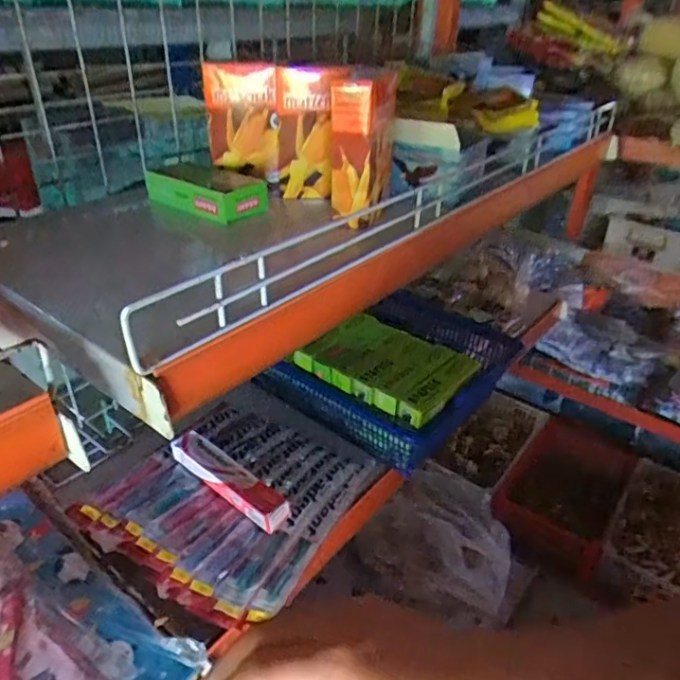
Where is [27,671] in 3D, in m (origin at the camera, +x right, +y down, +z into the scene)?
(-0.257, 0.273, 0.448)

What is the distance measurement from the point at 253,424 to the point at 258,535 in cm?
17.8

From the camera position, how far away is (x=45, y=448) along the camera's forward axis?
29.3 cm

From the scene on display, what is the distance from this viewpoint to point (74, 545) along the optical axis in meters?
0.564

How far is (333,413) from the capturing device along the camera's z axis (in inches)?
26.48

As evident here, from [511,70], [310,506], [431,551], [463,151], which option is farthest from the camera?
[431,551]

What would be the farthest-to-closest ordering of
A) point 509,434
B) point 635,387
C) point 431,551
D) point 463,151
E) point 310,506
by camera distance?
1. point 509,434
2. point 431,551
3. point 635,387
4. point 310,506
5. point 463,151

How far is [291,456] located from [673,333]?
912mm

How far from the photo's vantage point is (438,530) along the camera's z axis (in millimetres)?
1247

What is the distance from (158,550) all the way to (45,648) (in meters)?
0.116

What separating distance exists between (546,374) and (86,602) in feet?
3.044

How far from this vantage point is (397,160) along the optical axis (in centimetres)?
57.2

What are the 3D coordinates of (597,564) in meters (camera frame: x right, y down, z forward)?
(0.597, 0.522, 1.263)

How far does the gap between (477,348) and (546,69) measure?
0.579m

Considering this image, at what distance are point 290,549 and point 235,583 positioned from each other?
0.061 m

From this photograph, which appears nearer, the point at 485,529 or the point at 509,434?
the point at 485,529

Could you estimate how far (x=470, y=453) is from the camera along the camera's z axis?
1613 millimetres

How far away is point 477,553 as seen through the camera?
121.9cm

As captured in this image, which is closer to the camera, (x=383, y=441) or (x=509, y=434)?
(x=383, y=441)

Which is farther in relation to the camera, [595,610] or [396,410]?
[595,610]

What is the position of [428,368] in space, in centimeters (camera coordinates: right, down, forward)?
(10.3, 3.4, 63.4)

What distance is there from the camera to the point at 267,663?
25.9 cm

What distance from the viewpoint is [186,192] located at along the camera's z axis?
1.746ft
